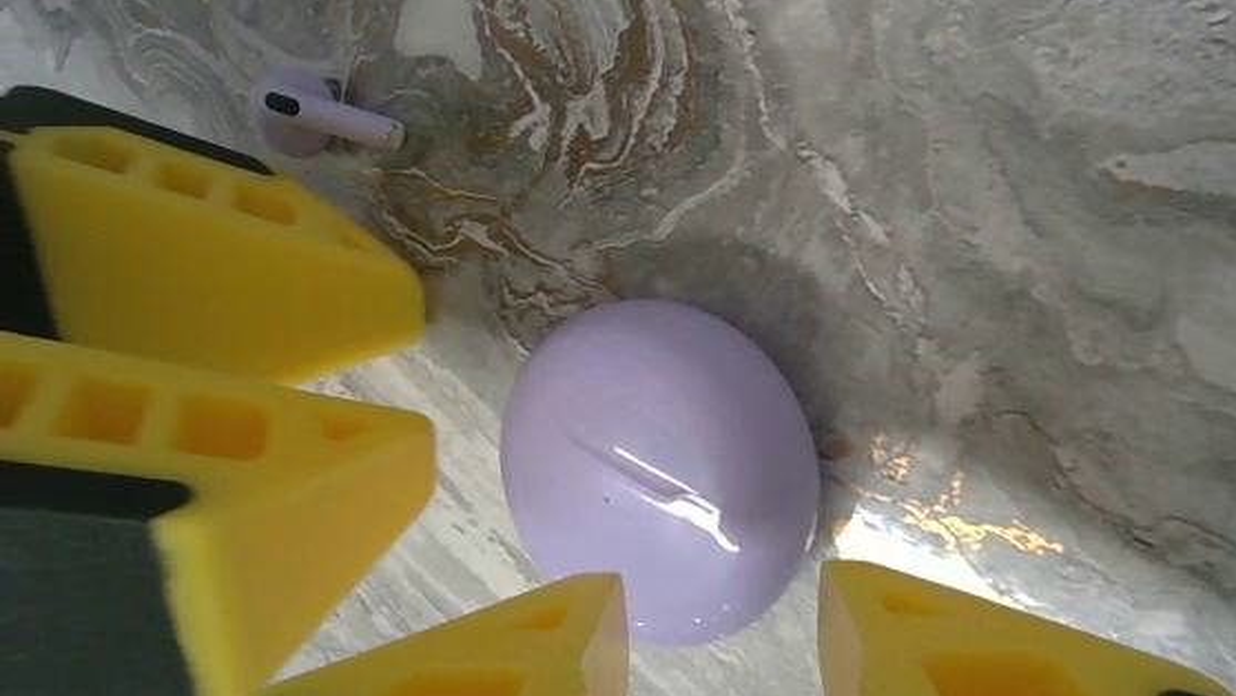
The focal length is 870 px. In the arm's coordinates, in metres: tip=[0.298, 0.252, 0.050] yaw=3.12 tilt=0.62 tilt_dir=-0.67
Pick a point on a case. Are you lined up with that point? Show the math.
Case: pixel (661, 464)
Spot straight below the gripper: (783, 554)
Error right in the picture: about -0.014 m
Error up in the picture: about 0.011 m
Picture right, in the arm's axes = (cos(yaw), sin(yaw)) = (cos(3.12), sin(3.12)) = (-1.000, 0.022)
Picture up, in the arm's axes = (-sin(yaw), cos(yaw)) = (-0.022, -1.000)
Move = error right * picture right + error up * picture up = -0.014 * (-1.000, 0.022) + 0.011 * (-0.022, -1.000) = (0.014, -0.011) m
New position = tip + move = (0.298, 0.252) + (0.014, -0.011) = (0.312, 0.241) m
Distance to move = sqrt(0.014^2 + (-0.011)^2) = 0.018 m
Lined up (within 0.02 m)? 0.018 < 0.02, so yes
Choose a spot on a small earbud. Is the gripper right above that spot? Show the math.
Small earbud: pixel (322, 114)
Spot straight below the gripper: (783, 554)
Error right in the picture: about -0.092 m
Error up in the picture: about 0.059 m
Picture right, in the arm's axes = (cos(yaw), sin(yaw)) = (cos(3.12), sin(3.12)) = (-1.000, 0.022)
Picture up, in the arm's axes = (-sin(yaw), cos(yaw)) = (-0.022, -1.000)
Move = error right * picture right + error up * picture up = -0.092 * (-1.000, 0.022) + 0.059 * (-0.022, -1.000) = (0.091, -0.061) m
New position = tip + move = (0.298, 0.252) + (0.091, -0.061) = (0.389, 0.191) m
Distance to move = sqrt(0.091^2 + (-0.061)^2) = 0.110 m
Lined up (within 0.02 m)? 0.110 >= 0.02, so no
